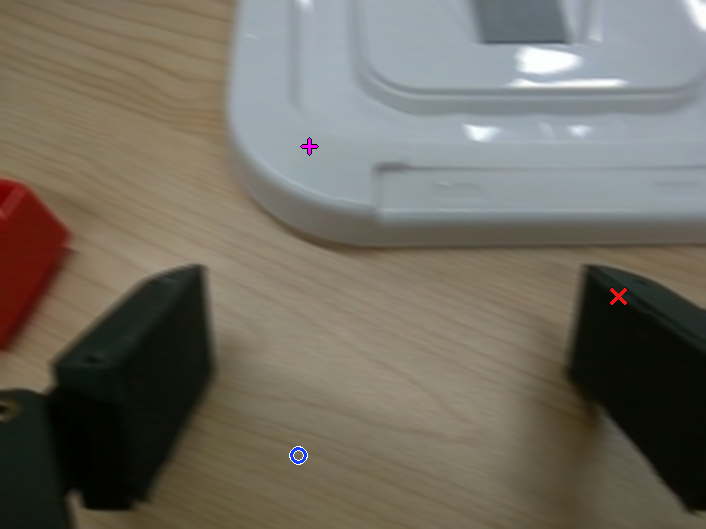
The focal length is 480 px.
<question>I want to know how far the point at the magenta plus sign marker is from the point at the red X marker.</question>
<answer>7.4 centimeters.</answer>
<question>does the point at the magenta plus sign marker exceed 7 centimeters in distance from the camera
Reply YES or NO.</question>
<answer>YES.</answer>
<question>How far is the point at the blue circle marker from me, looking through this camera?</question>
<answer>9.3 centimeters.</answer>
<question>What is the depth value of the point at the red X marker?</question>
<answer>7.7 centimeters.</answer>
